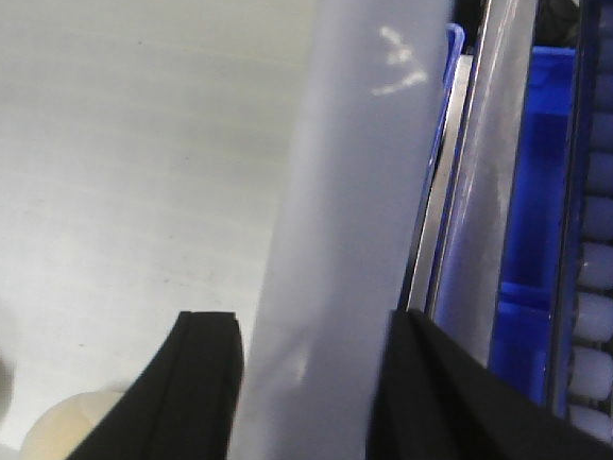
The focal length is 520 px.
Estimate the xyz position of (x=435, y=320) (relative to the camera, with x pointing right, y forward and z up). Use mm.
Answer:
(68, 281, -48)

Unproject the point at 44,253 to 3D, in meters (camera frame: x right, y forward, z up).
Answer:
(-0.153, 0.307, -0.014)

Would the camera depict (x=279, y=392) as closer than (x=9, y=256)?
Yes

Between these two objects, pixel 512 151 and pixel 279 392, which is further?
pixel 512 151

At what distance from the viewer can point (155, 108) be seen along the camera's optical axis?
29.4cm

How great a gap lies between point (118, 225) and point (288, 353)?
0.788 feet

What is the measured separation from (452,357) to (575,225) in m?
0.32

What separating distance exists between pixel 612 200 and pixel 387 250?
35.7 cm

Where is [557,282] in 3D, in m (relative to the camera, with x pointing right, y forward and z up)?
(0.170, 0.362, -0.035)

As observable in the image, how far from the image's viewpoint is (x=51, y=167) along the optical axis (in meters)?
0.31

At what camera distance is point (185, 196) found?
293 millimetres

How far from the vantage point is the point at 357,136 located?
0.08 metres

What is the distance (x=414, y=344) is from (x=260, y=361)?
3.1 centimetres

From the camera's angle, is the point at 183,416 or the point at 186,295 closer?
the point at 183,416

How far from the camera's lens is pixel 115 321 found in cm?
29.8

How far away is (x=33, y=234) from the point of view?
0.31 metres

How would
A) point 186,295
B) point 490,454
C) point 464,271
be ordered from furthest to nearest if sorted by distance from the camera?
point 464,271 → point 186,295 → point 490,454

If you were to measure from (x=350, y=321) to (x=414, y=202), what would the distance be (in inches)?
0.85

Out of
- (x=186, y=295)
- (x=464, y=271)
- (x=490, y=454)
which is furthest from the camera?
(x=464, y=271)

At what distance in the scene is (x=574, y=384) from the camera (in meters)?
0.34

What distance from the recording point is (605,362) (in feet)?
1.10

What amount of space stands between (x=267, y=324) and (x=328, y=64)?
0.04 metres

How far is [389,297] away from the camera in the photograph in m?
0.08
